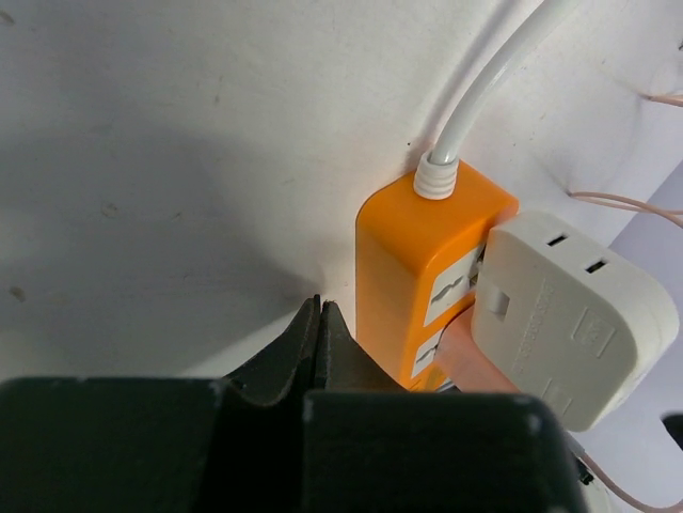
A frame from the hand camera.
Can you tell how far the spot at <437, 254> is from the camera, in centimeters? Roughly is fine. About 12 centimeters
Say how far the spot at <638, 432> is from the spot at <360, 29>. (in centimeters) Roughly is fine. About 79 centimeters
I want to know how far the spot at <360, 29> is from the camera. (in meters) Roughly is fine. About 0.09 meters
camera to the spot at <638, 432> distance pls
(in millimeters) About 648 millimeters
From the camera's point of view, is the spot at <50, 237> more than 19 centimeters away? No
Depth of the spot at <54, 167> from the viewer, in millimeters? About 72 millimeters
